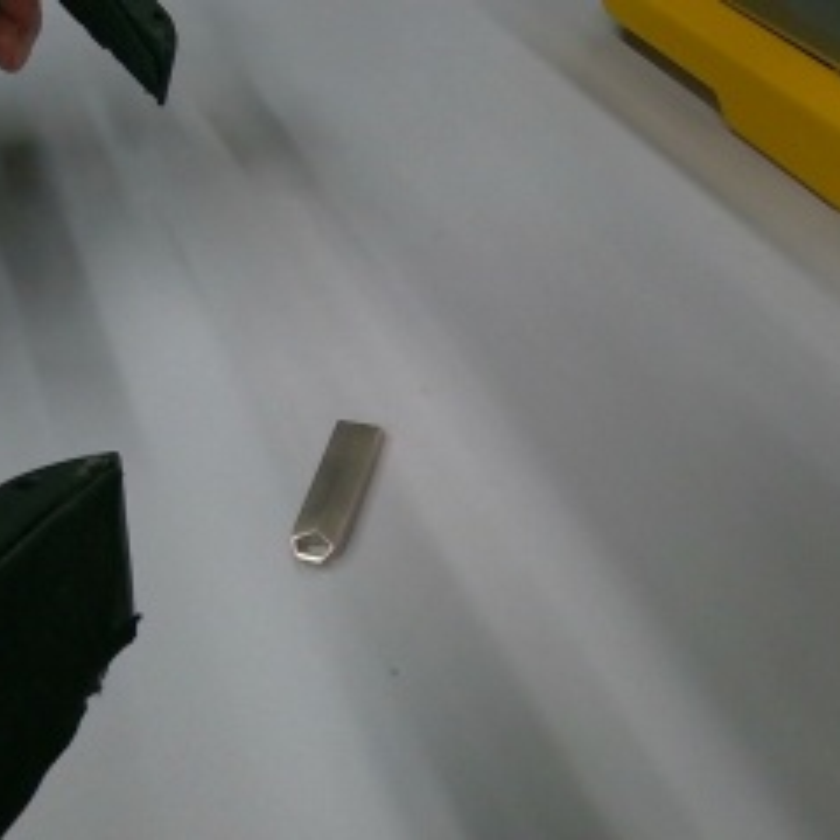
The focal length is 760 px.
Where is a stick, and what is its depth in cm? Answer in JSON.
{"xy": [337, 491], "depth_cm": 18.6}
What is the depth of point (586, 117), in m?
0.26
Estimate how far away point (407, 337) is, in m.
0.22
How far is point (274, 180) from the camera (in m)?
0.27
